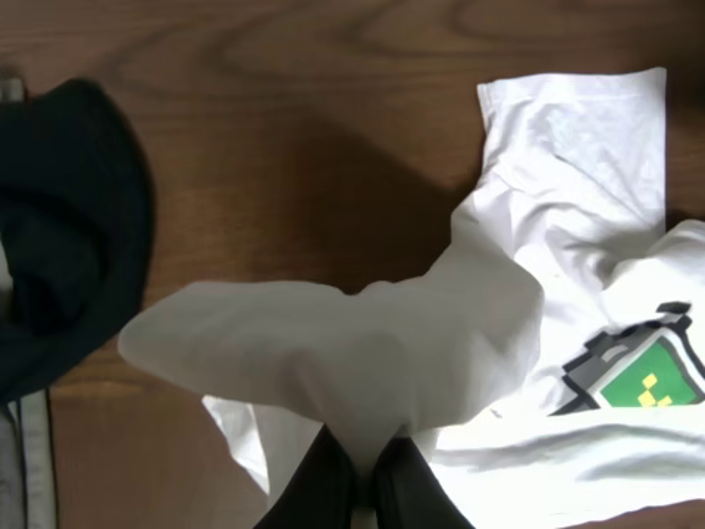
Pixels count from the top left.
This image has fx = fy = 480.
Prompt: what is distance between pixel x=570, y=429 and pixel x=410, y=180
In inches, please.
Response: Best guess: 8.8 inches.

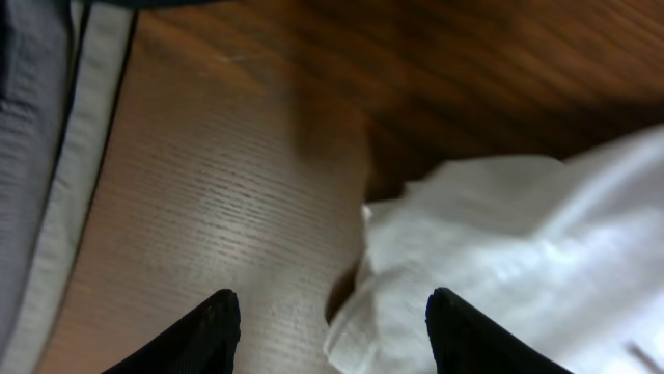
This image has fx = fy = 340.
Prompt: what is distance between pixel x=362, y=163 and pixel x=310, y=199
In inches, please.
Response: Best guess: 1.3 inches.

